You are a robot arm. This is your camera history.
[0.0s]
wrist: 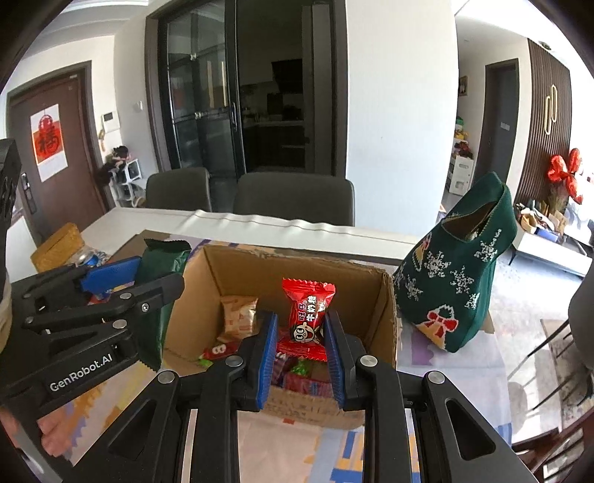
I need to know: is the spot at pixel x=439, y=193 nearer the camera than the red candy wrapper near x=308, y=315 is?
No.
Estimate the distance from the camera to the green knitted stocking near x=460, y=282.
Approximately 247 millimeters.
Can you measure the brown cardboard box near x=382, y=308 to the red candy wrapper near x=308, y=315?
Just about 146 millimeters.
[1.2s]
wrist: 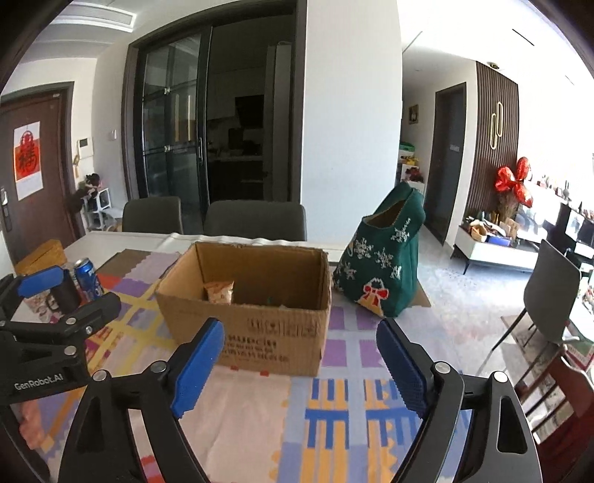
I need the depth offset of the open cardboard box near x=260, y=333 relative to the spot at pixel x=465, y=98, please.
I'd say -1376 millimeters.
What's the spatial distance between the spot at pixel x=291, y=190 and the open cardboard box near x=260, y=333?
It comes to 1287 millimeters.
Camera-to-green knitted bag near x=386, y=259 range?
Roughly 397 millimeters.
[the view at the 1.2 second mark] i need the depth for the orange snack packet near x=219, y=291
That's 406 millimeters.
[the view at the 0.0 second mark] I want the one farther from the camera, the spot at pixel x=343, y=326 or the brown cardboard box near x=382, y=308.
The spot at pixel x=343, y=326.
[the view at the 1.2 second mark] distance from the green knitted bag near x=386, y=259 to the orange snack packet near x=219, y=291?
approx 313 millimeters
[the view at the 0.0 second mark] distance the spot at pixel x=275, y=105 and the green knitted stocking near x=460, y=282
I get 3666 millimeters.
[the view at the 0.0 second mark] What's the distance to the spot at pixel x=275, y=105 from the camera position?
Approximately 2986 millimeters.
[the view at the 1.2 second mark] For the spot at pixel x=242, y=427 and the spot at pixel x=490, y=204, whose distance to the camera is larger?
The more distant is the spot at pixel x=490, y=204.
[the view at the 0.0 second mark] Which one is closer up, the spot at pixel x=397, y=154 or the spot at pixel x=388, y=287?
Going with the spot at pixel x=388, y=287.
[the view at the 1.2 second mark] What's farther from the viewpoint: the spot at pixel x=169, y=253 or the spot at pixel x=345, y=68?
The spot at pixel x=345, y=68, it's more distant.
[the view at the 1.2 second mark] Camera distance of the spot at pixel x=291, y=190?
The camera is 1447 millimeters from the spot at pixel x=291, y=190.
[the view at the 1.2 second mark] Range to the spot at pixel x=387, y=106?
It's roughly 1097 millimeters from the lens.
